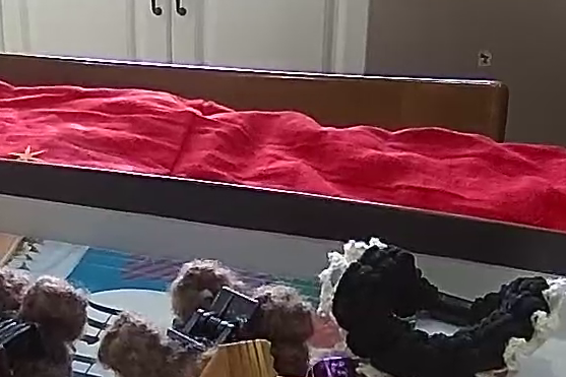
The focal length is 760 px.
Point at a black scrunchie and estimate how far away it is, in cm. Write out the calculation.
Location: (377, 301)
Endpoints: (332, 300), (526, 340)
Size in pixels = √((526 - 332)² + (340 - 300)²) = 198 px
Actual size ≈ 5.5 cm
Distance from the camera = focal length × actual size / size in pixels = 760 × 5.5 / 198 = 21.1 cm
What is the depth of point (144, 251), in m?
0.279
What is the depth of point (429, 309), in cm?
21.8
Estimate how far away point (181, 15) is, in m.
1.607
